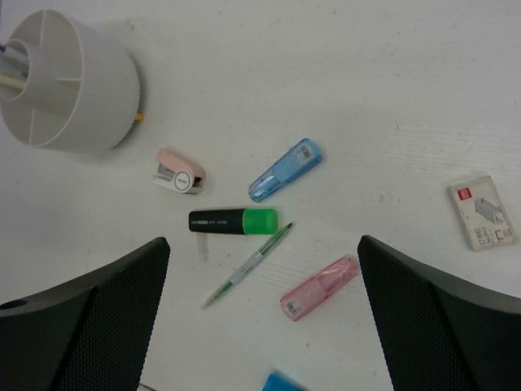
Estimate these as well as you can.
(1) Nudging the small white box seen at (x=482, y=213) so it sits nearer the image's vertical centre line means moving it which way, right or left?
[A] left
[B] right
Solution: A
(2) Suppose a haze effect is added that grows stronger toward the bottom of the picture; which of the thin green pen seen at (x=249, y=265) or the blue marker seen at (x=285, y=169) looks hazier?
[A] the thin green pen
[B] the blue marker
Solution: A
(3) If this image were spun half a turn, would the gripper appear left of the pink stapler seen at (x=179, y=171)?
[A] no
[B] yes
Solution: B
